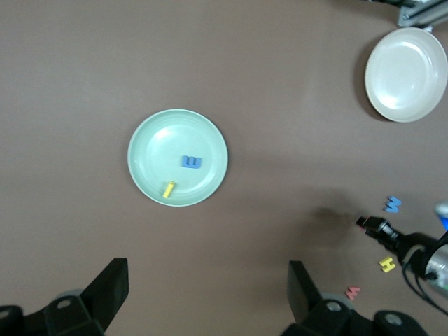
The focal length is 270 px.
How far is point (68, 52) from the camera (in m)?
0.52
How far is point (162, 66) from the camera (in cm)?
54.5
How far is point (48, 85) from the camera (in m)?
0.52
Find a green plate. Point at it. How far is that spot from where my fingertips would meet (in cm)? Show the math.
Where the fingertips would meet: pixel (209, 273), depth ≈ 16.4 cm
Green plate: pixel (150, 150), depth ≈ 55.9 cm
Ahead = object depth − fingertip depth = 55.9 − 16.4 = 39.5 cm
Right of the fingertips ≈ -14.5 cm
Down from the fingertips ≈ -10.4 cm
Straight-line distance = √(ahead² + right² + down²) = √(39.5² + (-14.5)² + (-10.4)²) = 43.3 cm
